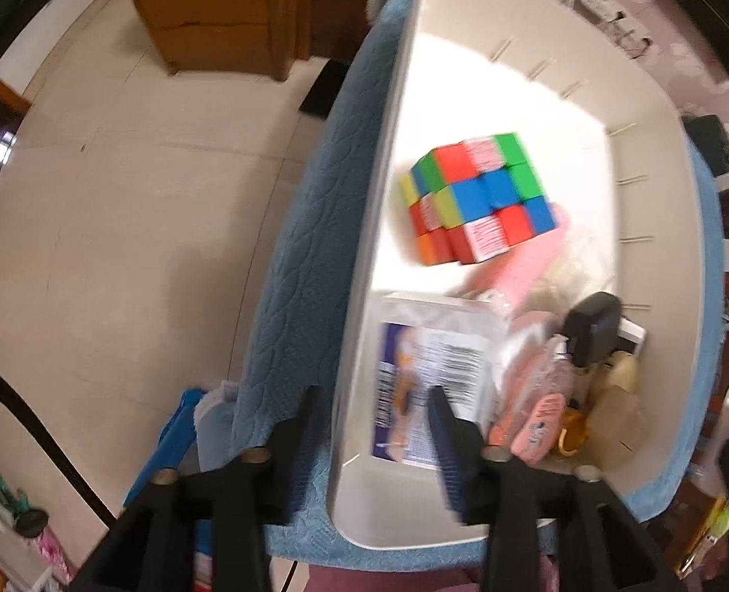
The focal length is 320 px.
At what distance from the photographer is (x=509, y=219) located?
13.4cm

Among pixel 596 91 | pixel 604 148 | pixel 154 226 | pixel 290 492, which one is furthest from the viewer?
pixel 154 226

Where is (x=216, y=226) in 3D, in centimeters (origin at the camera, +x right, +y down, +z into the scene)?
(-48.3, -23.4, 92.7)

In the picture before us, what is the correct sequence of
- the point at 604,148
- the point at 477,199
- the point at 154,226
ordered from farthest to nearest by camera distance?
the point at 154,226
the point at 604,148
the point at 477,199

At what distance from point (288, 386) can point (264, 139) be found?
1032mm

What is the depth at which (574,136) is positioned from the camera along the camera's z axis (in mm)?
225

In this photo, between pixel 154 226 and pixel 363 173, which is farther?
pixel 154 226

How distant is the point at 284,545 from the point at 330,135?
31.9 centimetres

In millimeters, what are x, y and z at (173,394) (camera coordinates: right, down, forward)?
(-648, 321, 879)

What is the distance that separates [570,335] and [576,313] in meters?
0.014

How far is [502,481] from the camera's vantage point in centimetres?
6.1

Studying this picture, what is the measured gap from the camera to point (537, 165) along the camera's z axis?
0.216 meters

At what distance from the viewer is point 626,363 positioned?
0.522 ft

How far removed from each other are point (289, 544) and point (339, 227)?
248 mm

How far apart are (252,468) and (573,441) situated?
0.629 feet

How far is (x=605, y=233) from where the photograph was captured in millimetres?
221

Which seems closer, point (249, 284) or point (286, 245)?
point (286, 245)

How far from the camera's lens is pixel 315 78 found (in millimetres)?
1004

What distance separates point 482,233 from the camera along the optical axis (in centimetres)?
13.3

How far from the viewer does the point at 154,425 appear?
2.810 ft

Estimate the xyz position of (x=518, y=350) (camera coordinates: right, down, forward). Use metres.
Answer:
(0.086, 0.029, 0.157)

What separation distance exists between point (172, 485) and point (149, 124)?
1347 millimetres
